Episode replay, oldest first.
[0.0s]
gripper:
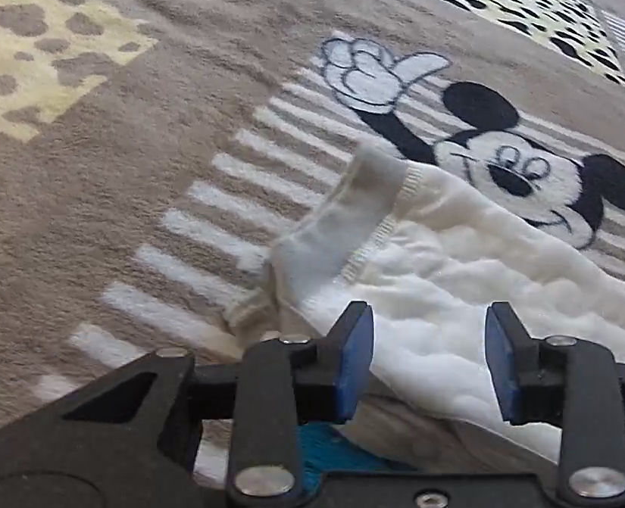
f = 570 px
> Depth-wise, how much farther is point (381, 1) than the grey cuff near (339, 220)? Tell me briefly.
Roughly 229mm.
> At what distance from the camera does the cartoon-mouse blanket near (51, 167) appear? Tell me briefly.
Depth: 232mm.
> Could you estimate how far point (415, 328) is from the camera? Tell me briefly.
Close to 203mm.
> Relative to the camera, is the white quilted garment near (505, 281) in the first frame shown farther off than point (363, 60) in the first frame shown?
no
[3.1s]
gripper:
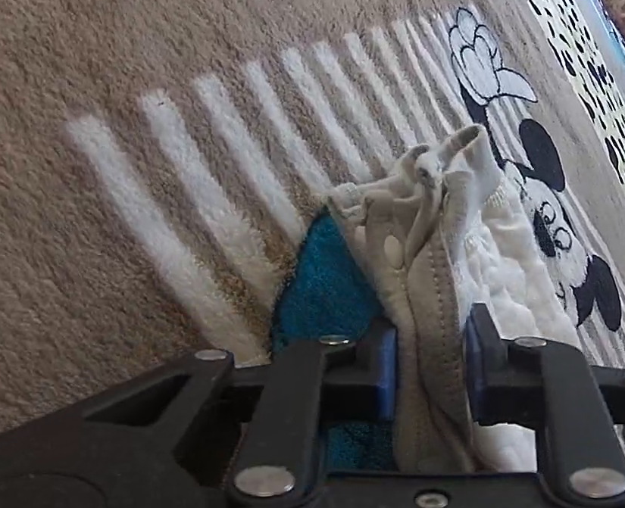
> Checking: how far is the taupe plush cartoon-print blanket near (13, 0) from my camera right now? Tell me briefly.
120mm, roughly.
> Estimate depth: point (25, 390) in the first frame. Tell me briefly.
Maybe 167mm.
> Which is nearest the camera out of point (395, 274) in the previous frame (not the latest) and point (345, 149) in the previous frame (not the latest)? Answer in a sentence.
Point (395, 274) in the previous frame (not the latest) is the nearer one.
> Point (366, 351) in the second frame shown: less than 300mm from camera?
yes
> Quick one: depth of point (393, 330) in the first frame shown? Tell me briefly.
200mm, roughly.
